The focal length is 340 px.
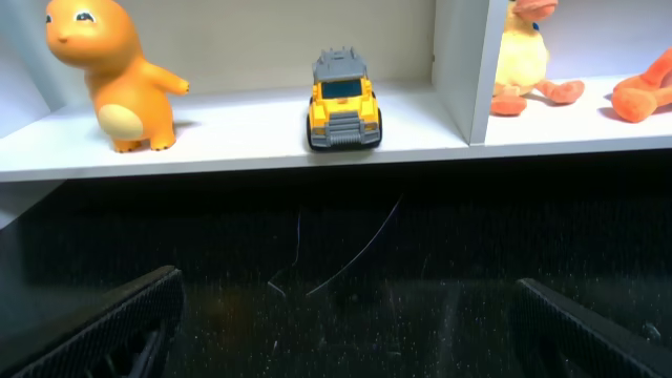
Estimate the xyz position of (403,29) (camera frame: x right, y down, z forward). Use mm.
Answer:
(91, -193, 410)

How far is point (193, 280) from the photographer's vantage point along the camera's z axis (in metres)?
0.314

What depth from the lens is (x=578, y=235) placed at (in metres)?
0.314

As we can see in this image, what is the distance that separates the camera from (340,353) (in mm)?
241

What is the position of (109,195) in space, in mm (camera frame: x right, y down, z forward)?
(-297, 8, 459)

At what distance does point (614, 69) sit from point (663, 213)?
0.575 feet

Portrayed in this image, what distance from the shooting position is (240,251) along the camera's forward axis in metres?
0.342

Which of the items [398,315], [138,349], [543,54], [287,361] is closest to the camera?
[138,349]

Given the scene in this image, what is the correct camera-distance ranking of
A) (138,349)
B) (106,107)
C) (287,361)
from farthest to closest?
(106,107) → (287,361) → (138,349)

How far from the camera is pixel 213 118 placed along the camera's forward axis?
395mm

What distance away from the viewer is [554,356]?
0.077 m

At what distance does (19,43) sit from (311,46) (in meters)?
0.376

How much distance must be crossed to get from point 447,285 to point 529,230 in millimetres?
112

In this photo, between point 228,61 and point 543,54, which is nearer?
point 543,54

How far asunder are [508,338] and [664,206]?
24.5 centimetres

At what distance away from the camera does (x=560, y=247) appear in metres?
0.305

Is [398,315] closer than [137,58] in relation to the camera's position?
Yes

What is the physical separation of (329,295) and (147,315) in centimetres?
21.5

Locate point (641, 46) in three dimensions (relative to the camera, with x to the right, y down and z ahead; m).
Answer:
(0.350, -0.160, 0.378)

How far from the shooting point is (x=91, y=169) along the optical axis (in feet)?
1.049

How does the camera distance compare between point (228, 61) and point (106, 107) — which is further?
point (228, 61)

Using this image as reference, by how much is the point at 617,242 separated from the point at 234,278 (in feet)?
1.142

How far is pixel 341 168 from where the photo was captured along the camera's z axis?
45.4 cm
